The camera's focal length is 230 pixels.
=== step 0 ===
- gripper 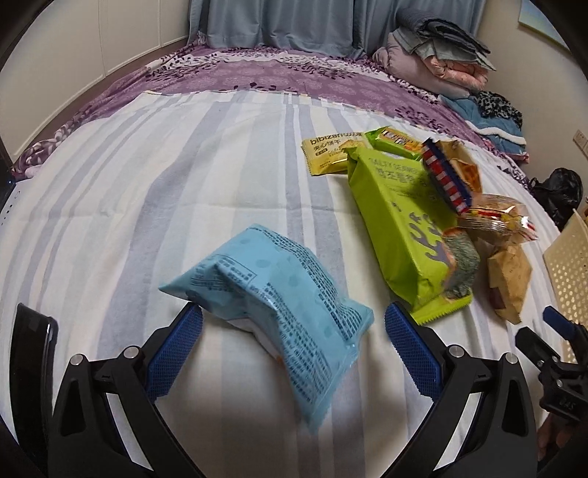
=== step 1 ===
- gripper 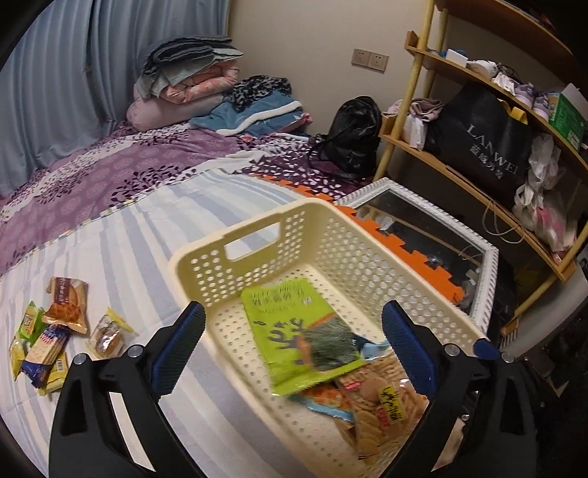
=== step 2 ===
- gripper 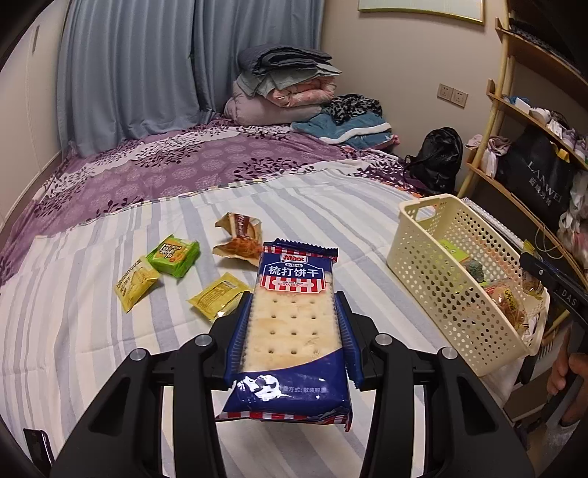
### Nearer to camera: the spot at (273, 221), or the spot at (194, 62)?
The spot at (273, 221).

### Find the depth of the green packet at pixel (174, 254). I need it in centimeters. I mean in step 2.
30.4 centimetres.

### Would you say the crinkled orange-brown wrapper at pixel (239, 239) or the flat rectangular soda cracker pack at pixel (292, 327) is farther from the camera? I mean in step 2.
The crinkled orange-brown wrapper.

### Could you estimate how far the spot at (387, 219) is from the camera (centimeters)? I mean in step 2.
44.9 centimetres.

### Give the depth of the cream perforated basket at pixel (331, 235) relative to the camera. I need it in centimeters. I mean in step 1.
28.1 centimetres.

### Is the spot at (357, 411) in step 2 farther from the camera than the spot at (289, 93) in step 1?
Nope.

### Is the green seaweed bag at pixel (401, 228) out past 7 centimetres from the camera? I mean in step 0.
Yep.

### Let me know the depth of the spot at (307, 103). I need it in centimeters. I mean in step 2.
120.2 centimetres.

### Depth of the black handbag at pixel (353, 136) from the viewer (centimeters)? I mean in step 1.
73.4 centimetres.

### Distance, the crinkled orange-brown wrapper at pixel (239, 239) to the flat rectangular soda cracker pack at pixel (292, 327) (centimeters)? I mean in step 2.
23.1 centimetres.

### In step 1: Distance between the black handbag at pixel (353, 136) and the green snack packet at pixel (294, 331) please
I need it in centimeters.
74.1 centimetres.

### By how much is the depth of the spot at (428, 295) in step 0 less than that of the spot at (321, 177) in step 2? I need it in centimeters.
65.8 centimetres.

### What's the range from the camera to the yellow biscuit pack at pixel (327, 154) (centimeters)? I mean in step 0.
20.9 centimetres.

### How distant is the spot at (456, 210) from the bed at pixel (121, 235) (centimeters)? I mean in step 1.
110.3 centimetres.

